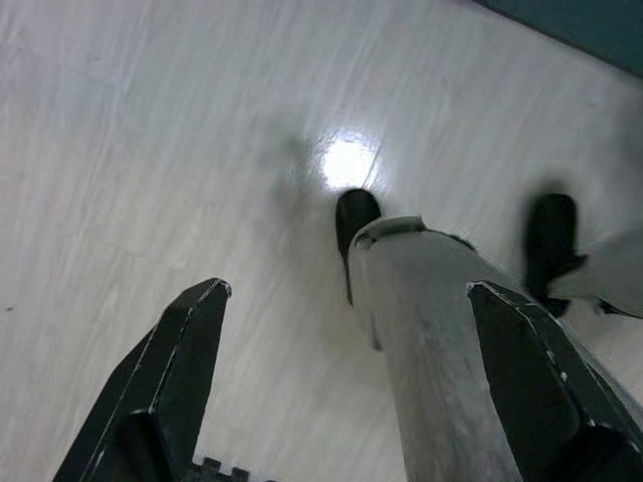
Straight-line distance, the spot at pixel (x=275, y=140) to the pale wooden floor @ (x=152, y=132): 17.7 cm.
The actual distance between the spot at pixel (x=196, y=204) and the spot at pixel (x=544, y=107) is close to 51.9 cm.
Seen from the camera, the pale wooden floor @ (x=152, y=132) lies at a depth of 58.5 cm.
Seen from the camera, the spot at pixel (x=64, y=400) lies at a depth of 65.6 cm.
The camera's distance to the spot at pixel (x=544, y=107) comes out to 58.0 cm.
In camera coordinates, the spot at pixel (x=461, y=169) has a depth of 59.2 cm.
